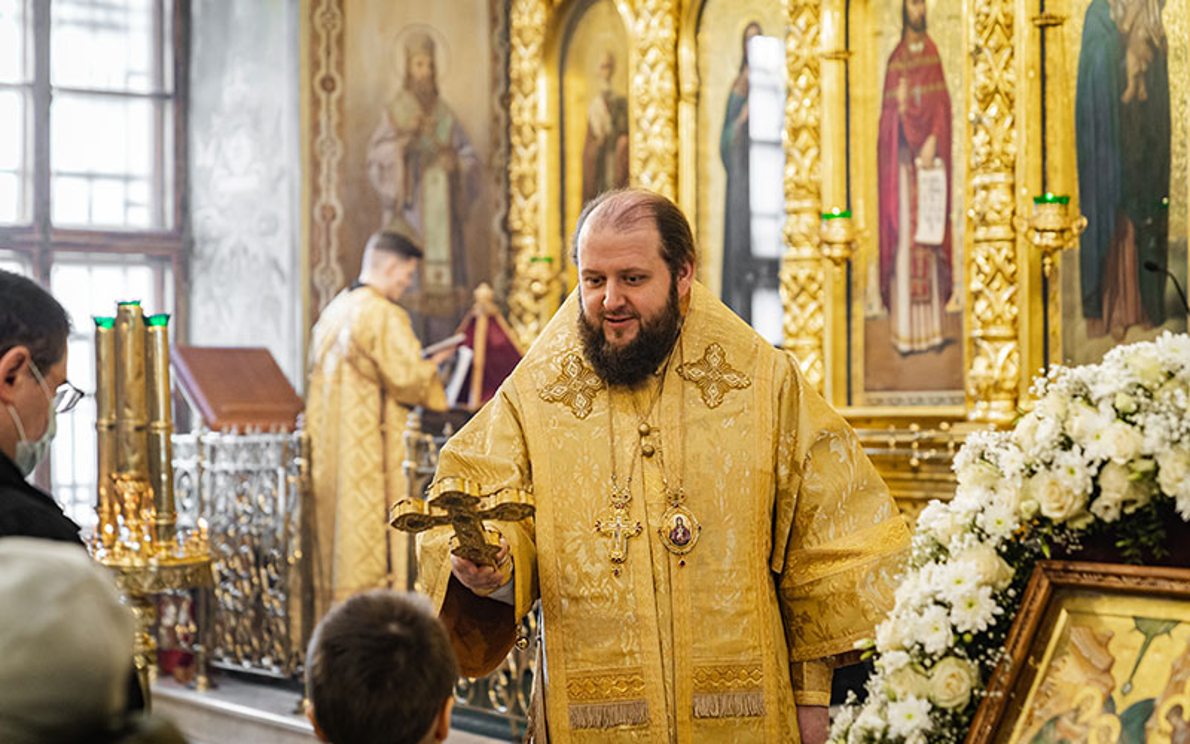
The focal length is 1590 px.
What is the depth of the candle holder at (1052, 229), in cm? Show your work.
Edge pixels: (1048, 192), (1048, 276)
Real size: about 36.8 cm
Size in pixels = 276 - 192 = 84 px
Distance = focal length * real size / size in pixels = 1590 * 36.8 / 84 = 696.6 cm
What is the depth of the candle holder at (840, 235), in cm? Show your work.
Edge pixels: (839, 209), (835, 264)
Real size: about 27.9 cm
Size in pixels = sqrt((839 - 835)^2 + (264 - 209)^2) = 55 px
Distance = focal length * real size / size in pixels = 1590 * 27.9 / 55 = 806.6 cm
